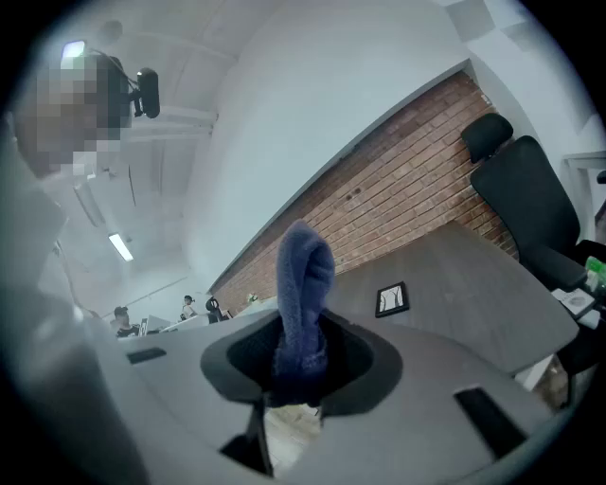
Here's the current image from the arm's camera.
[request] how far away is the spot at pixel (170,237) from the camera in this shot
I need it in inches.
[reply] approx. 121.4 in
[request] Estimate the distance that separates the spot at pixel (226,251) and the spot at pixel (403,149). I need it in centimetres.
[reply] approx. 207.5 cm
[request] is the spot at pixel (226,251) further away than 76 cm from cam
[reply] yes
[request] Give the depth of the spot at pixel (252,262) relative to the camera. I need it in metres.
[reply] approx. 1.709 m
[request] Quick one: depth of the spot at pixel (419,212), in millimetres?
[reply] approx. 673 mm
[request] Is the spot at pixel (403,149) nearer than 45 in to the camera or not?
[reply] yes
